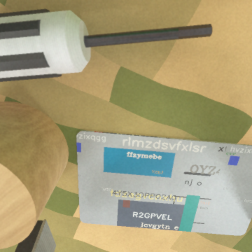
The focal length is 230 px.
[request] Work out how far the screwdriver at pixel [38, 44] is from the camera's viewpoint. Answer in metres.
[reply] 0.065 m
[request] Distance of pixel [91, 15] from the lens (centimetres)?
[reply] 7.8 cm
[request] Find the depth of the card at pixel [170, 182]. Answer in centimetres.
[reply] 10.5 cm
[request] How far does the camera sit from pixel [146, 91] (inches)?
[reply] 3.5 in
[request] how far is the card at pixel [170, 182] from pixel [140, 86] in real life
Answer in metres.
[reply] 0.047 m
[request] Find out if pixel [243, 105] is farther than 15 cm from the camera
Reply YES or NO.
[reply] NO
